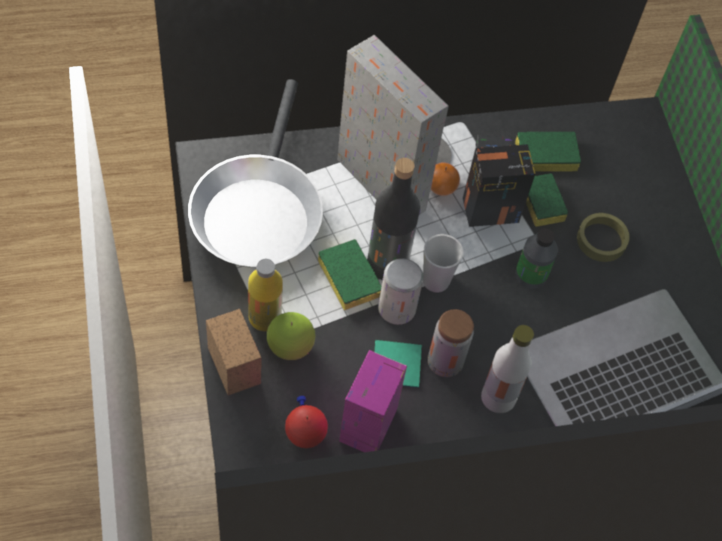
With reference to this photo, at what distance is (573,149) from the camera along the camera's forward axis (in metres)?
2.325

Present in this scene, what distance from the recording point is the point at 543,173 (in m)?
2.328

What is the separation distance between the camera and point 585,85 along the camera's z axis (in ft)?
8.874

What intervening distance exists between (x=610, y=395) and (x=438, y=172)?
513 mm

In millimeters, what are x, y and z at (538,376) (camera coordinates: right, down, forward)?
(304, 181, 2089)

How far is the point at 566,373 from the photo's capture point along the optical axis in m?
2.096

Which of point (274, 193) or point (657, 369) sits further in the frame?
point (274, 193)

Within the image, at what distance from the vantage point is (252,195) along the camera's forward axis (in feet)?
7.371

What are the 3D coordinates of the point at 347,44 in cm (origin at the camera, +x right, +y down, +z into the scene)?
(-2.8, -45.5, 244.8)

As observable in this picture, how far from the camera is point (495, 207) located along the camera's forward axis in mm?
2205

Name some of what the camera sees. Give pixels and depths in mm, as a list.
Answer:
- bottle (265,294): 2004 mm

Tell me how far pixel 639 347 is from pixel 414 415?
1.386 feet

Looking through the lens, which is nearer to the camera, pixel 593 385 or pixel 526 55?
pixel 593 385

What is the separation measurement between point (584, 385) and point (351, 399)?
45.1 centimetres

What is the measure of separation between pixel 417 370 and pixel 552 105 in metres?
0.922

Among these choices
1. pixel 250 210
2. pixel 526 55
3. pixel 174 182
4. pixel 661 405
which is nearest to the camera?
pixel 661 405

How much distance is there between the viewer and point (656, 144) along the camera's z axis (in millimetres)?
2384

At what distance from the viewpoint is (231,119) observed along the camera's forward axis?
2591mm
